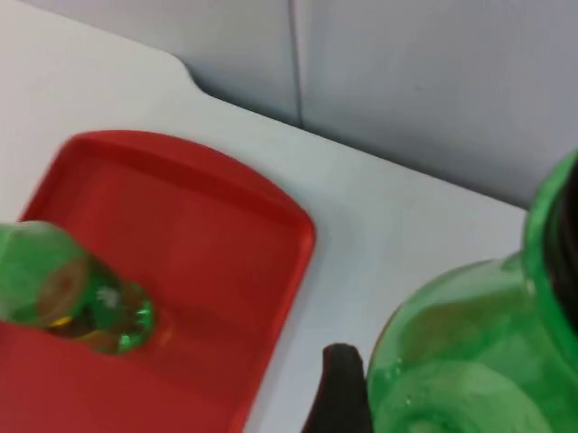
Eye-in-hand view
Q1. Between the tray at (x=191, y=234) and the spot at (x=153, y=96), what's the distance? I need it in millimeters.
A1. approx. 153 mm

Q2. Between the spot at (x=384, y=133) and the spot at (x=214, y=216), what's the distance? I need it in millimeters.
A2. approx. 181 mm

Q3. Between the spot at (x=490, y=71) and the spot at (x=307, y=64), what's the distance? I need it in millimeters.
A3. approx. 156 mm

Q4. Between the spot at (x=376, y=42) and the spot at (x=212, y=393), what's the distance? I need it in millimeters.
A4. approx. 305 mm

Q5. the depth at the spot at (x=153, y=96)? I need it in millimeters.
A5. approx. 550 mm

